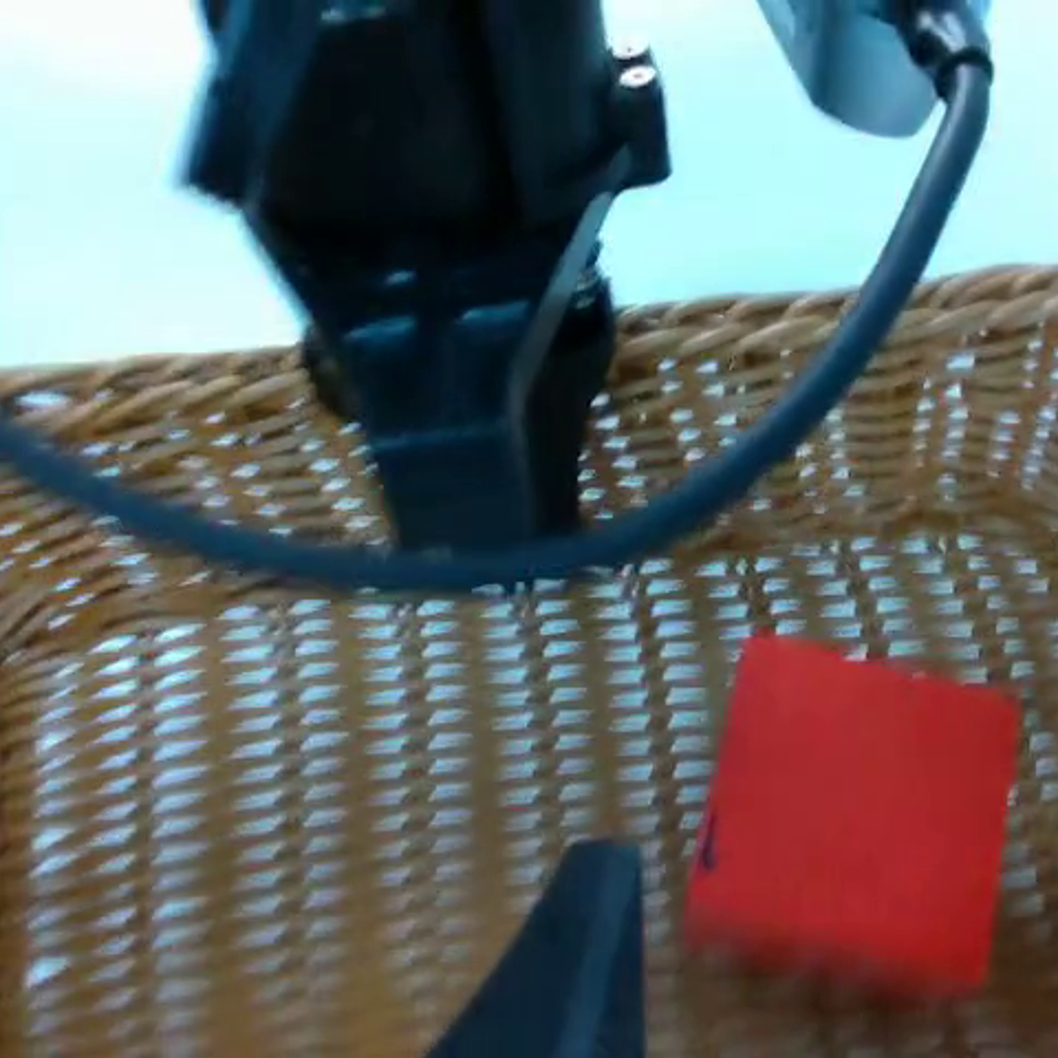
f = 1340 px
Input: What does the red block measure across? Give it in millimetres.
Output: 48 millimeters
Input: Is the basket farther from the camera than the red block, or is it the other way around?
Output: the basket
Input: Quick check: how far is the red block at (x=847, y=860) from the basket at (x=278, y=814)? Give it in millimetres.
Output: 130 millimeters
